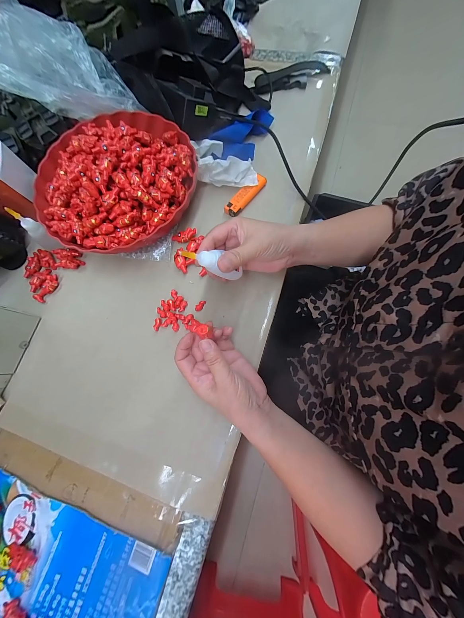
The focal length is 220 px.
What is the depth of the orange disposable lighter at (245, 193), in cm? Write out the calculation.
Edge pixels: (262, 176), (227, 214)
Actual size ≈ 8.3 cm
Size in pixels = √((262 - 227)² + (214 - 176)²) = 52 px
Depth = focal length · actual size / size in pixels = 220 · 8.3 / 52 = 35.1 cm
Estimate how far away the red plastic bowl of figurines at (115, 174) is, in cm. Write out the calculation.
Edge pixels: (34, 183), (196, 183)
Actual size ≈ 24.5 cm
Size in pixels = 196 - 34 = 162 px
Depth = focal length · actual size / size in pixels = 220 · 24.5 / 162 = 33.3 cm
